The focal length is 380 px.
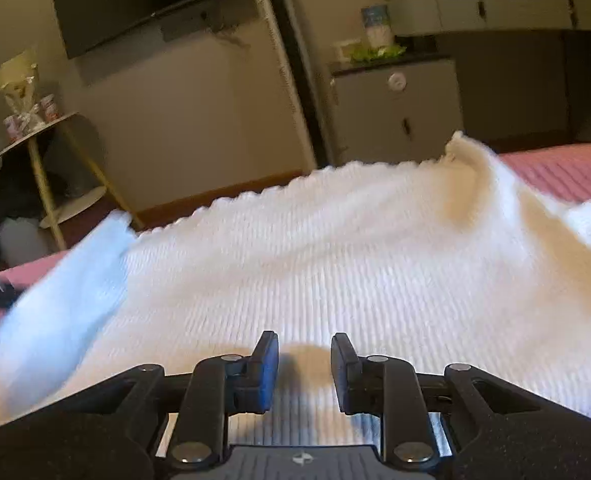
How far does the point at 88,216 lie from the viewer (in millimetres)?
1642

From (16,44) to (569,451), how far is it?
7.688ft

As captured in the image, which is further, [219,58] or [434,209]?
[219,58]

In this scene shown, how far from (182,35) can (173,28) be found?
5.9cm

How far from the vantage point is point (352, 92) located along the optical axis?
3.566 ft

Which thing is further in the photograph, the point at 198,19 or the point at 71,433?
the point at 198,19

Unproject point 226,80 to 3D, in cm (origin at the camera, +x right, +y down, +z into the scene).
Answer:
(-30.1, -69.8, 153.4)

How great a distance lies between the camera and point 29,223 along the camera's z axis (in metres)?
1.577

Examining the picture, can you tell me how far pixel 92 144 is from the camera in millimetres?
1707

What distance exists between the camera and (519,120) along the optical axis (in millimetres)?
1428

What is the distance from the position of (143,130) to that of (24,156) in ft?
2.206

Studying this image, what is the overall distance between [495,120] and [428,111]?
0.595 metres

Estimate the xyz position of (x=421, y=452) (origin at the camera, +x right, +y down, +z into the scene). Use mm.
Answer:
(21, 36, 54)

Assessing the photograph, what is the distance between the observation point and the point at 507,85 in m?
1.352

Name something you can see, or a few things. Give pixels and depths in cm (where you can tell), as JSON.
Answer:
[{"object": "white ribbed knit garment", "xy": [348, 265]}, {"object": "small round side table", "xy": [37, 158], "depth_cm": 138.6}, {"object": "tall white panel", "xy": [282, 62], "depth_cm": 121.5}, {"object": "grey cabinet", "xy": [398, 113], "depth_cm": 110.6}]

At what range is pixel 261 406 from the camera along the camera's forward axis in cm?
9.3

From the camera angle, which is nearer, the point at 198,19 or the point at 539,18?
the point at 539,18

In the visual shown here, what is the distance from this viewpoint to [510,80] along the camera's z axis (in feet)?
4.390
